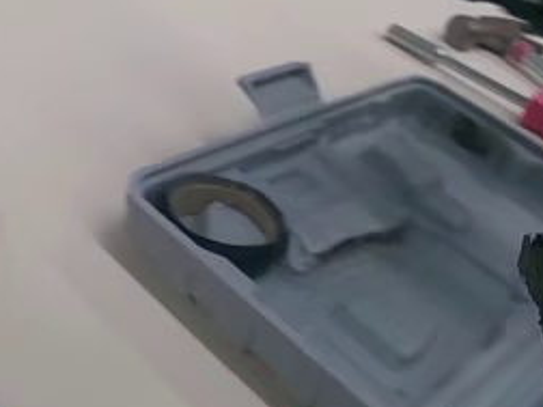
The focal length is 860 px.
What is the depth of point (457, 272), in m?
0.300
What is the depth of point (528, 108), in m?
0.433
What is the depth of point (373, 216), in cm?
30.7
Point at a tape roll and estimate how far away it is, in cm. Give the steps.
Location: (233, 248)
Opposite edges: (171, 181), (286, 253)
Apparent size = √((286 - 171)² + (253 - 181)²) = 136 px
Actual size ≈ 4.5 cm
Depth = focal length × actual size / apparent size = 860 × 4.5 / 136 = 28.5 cm
